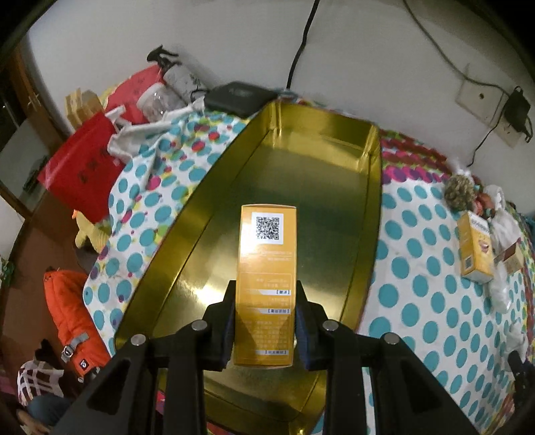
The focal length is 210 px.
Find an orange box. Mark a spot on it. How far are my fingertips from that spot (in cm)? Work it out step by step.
Where the fingertips would meet: pixel (263, 284), depth ≈ 13.1 cm
Orange box: pixel (266, 284), depth ≈ 9.9 cm
Ahead = object depth − fingertip depth = 9.9 − 13.1 = -3.2 cm
Right of the fingertips ≈ 0.2 cm
Down from the fingertips ≈ -0.8 cm
Total distance = √(ahead² + right² + down²) = √((-3.2)² + 0.2² + (-0.8)²) = 3.3 cm
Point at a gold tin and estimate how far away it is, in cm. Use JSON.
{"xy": [214, 214], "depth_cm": 21.3}
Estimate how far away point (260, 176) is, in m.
0.237
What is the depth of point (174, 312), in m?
0.166
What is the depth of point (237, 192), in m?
0.226
